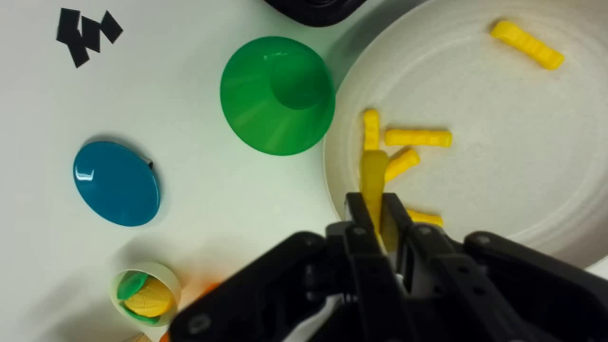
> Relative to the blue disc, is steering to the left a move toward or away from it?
Toward.
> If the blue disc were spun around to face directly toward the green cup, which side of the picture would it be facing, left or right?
Right.
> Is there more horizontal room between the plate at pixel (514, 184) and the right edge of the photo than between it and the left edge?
No.
